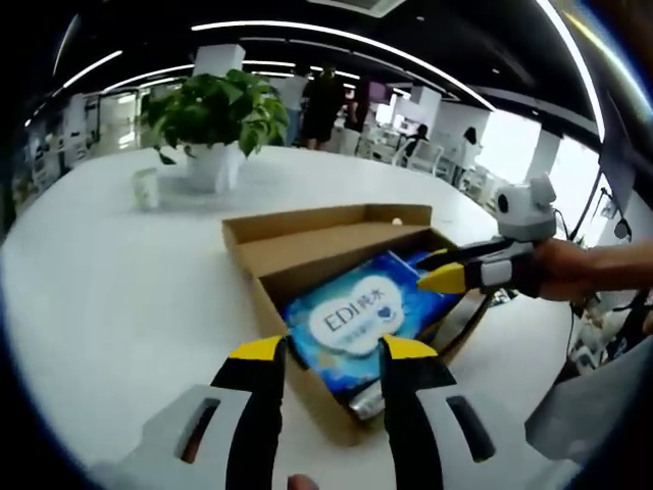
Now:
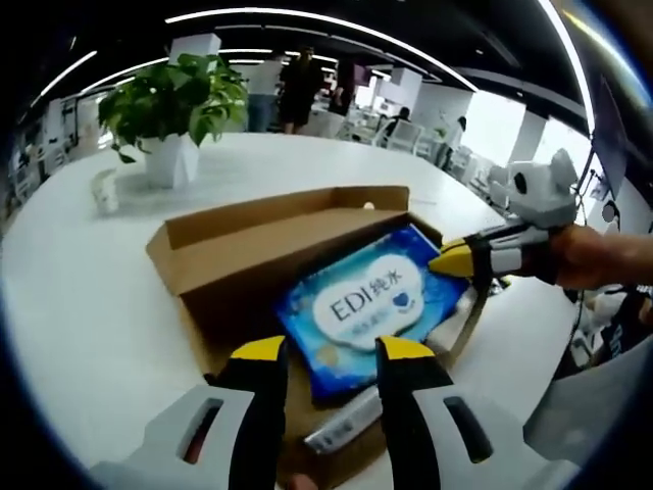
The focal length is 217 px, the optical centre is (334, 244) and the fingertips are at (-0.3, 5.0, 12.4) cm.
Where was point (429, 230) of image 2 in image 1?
[448, 242]
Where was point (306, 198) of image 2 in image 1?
[344, 211]
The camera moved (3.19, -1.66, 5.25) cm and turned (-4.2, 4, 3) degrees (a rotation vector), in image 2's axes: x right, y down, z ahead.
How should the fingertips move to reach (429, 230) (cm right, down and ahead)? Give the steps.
In image 1: (448, 242)
Lens distortion: small
Corrected for the turn = (448, 242) rotated by (4.2, -4, -3) degrees = (429, 221)
Parallax in y = 221 - 230 = -9 px, too small to triangulate
Depth: about 27.6 cm
Right of the camera: about 13.0 cm
Down from the camera: about -1.9 cm
From the fingertips = (right, down, depth) - fingertips = (13.0, -1.9, 27.6) - (-0.3, 5.0, 12.4) = (13.3, -6.9, 15.2) cm
If I closed now, would that point be between the fingertips? no
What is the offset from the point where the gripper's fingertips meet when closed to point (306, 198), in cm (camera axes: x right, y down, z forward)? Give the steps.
In image 1: (344, 211)
Lens distortion: small
Corrected for the turn = (344, 211) rotated by (4.2, -4, -3) degrees = (327, 194)
Parallax in x = 327 - 306 = 21 px
Pixels from centre = 327 - 334 = -7 px
Depth = (focal length * move right - pixels from centre * move ahead) / parallax = (217 * 3.19 - (-7) * 5.25) / 21 = (692.23 - (-36.75)) / 21 = 728.98 / 21 = 34.7 cm
Right of the camera = (x - centre x) * depth / focal length = (306 - 334) * 34.7 / 217 = -4.5 cm
Down from the camera = (y - centre y) * depth / focal length = (198 - 244) * 34.7 / 217 = -7.4 cm
From the fingertips = (right, down, depth) - fingertips = (-4.5, -7.4, 34.7) - (-0.3, 5.0, 12.4) = (-4.2, -12.4, 22.3) cm
If I closed now, would that point be between the fingertips? no
